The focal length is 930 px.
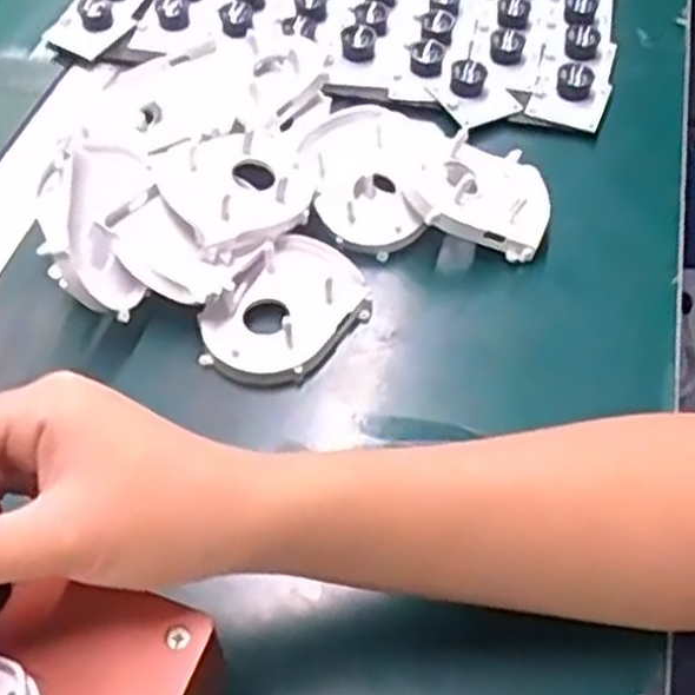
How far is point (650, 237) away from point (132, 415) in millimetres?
331

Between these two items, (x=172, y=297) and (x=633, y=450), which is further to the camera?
(x=172, y=297)

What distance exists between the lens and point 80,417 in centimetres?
28.8

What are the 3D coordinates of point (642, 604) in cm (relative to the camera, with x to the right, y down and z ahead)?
(11.0, 9.5, 35.1)

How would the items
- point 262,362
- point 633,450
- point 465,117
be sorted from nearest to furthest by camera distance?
point 633,450 < point 262,362 < point 465,117

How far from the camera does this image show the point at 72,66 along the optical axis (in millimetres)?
586

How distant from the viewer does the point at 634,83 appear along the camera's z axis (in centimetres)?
58.1

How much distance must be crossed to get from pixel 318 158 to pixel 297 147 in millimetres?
15

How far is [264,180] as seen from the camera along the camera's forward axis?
483mm

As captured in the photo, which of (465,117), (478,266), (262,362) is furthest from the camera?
(465,117)

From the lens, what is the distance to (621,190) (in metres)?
0.534

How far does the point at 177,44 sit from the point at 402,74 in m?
0.151

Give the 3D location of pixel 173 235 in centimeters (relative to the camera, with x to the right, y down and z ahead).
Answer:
(-8.5, -5.5, 45.1)

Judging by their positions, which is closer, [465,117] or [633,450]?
[633,450]

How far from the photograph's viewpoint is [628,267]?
0.498 m

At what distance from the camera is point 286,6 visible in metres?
0.602

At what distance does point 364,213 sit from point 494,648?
0.232 metres

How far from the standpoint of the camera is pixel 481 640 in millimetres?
375

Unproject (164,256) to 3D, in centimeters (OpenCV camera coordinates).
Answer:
(-8.9, -4.4, 44.8)

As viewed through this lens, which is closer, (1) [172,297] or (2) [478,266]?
(1) [172,297]

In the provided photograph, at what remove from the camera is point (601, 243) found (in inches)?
19.94

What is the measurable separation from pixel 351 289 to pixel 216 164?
97 mm

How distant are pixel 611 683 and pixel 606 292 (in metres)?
0.201
